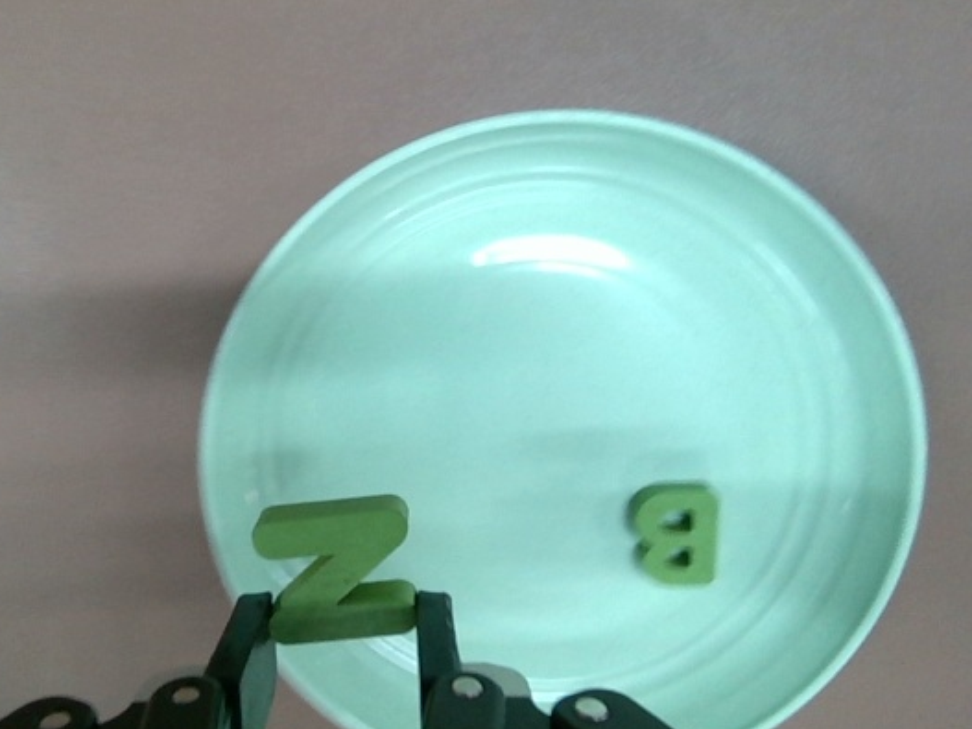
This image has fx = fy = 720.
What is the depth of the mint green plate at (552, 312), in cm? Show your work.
True size ≈ 19.0 cm
Opposite edges: (250, 284), (914, 526)
Size in the image = √((914 − 250)² + (526 − 284)²) = 707 px
Distance = focal length × true size / size in the image = 720 × 19.0 / 707 = 19.3 cm
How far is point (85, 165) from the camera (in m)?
0.221
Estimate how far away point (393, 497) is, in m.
0.153
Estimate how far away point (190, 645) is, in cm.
24.8
